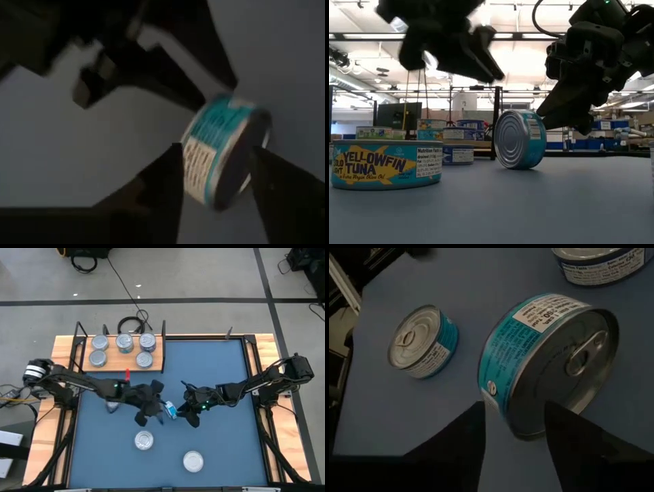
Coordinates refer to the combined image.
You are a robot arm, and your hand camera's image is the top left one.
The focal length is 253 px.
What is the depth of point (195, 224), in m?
0.229
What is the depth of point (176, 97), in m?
0.188
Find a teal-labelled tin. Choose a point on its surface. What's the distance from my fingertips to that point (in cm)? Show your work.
Where the fingertips would meet: pixel (221, 157), depth ~ 11.0 cm
Teal-labelled tin: pixel (225, 158), depth ~ 14.8 cm
Ahead = object depth - fingertip depth = 14.8 - 11.0 = 3.8 cm
Right of the fingertips ~ 0.6 cm
Down from the fingertips ~ 0.7 cm
Distance = sqrt(ahead**2 + right**2 + down**2) = sqrt(3.8**2 + 0.6**2 + 0.7**2) = 3.9 cm
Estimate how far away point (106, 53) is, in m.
0.179
